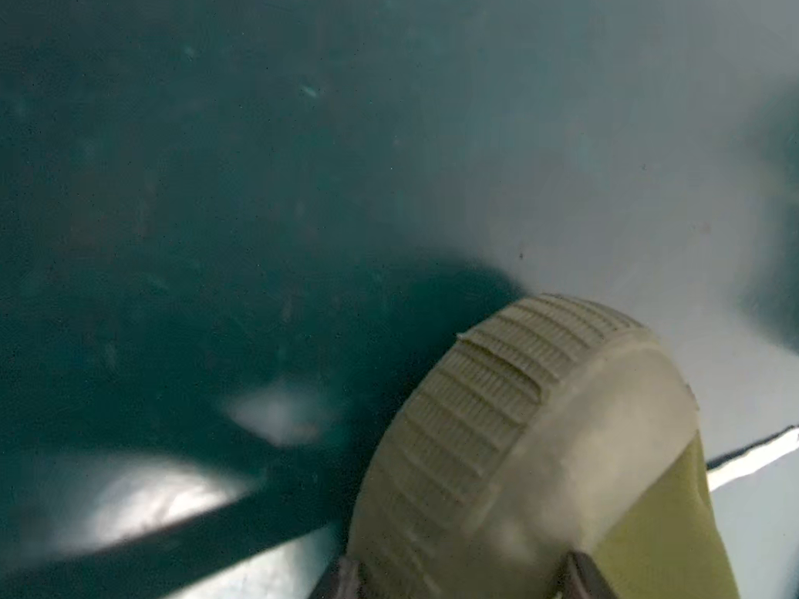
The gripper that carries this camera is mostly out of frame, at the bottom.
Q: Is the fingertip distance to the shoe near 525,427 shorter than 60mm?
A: yes
